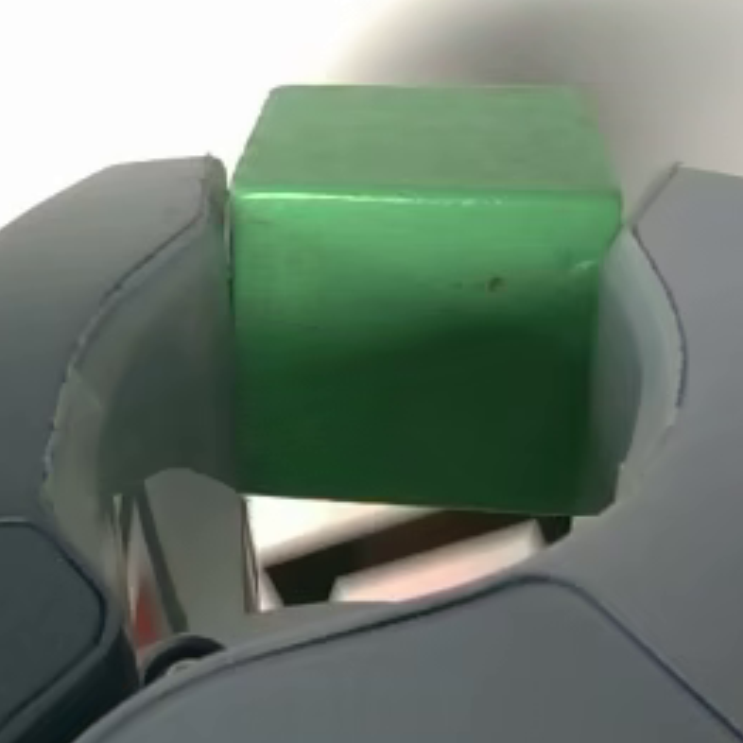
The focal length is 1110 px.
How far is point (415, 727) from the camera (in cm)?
5.6
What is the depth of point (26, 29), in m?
0.267
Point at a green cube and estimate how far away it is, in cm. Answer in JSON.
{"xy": [421, 233], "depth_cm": 10.7}
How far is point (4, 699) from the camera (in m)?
0.064
